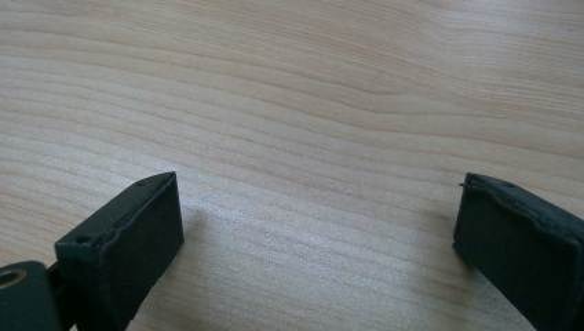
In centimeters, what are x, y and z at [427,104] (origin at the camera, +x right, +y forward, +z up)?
(5.7, 12.4, 2.5)

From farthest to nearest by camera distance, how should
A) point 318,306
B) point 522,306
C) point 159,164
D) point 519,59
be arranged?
point 519,59
point 159,164
point 318,306
point 522,306

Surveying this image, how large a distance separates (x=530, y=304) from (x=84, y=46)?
0.19 m

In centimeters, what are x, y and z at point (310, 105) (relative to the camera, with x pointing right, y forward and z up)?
(0.8, 12.4, 2.5)

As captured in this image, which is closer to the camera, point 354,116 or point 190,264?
point 190,264

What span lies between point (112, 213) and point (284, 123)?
0.07 metres

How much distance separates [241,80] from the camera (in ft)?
0.42

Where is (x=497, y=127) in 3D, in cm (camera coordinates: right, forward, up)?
(8.3, 11.9, 1.5)

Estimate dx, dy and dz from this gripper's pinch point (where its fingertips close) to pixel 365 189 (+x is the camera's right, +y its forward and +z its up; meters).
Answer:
(0.018, -0.005, -0.002)

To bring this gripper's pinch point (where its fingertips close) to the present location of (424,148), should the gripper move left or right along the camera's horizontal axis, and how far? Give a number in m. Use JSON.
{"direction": "right", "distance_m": 0.043}

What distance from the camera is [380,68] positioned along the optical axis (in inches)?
5.21

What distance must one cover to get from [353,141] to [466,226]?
0.05 m

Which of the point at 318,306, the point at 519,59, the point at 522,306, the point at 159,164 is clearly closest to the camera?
the point at 522,306

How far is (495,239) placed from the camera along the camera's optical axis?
71mm

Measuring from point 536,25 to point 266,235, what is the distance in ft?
0.53

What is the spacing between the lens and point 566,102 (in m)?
0.12

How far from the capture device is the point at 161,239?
0.245ft

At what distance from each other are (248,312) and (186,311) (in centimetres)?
1.9

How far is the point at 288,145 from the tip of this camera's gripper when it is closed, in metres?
0.02

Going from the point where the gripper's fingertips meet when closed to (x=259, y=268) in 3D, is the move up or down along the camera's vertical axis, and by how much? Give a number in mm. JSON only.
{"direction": "down", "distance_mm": 26}

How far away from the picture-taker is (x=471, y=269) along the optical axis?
0.10 m

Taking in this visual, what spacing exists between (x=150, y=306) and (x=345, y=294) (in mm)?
60

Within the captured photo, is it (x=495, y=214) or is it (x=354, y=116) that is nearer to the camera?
(x=495, y=214)

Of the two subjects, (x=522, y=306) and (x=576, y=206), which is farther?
(x=576, y=206)

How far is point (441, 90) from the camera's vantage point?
0.13 metres

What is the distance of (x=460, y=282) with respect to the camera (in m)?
0.09

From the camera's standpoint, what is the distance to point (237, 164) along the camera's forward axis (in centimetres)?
11.2
